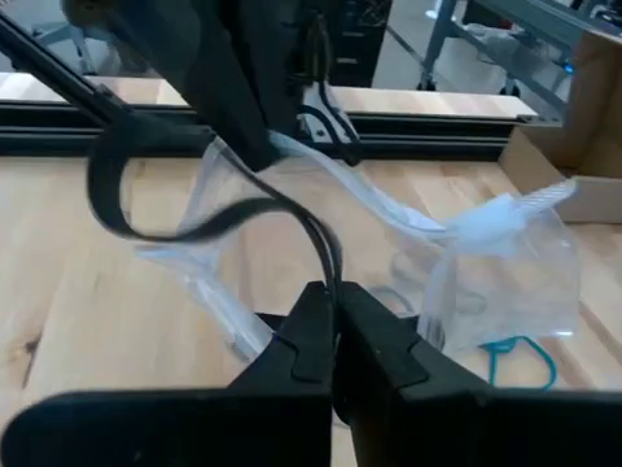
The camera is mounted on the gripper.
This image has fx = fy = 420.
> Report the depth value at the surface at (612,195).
It's about 39.9 centimeters away.
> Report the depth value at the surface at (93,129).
It's about 40.0 centimeters away.
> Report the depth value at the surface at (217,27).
It's about 11.5 centimeters away.
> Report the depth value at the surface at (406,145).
It's about 45.9 centimeters away.
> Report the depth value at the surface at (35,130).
It's about 38.2 centimeters away.
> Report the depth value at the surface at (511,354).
It's about 29.1 centimeters away.
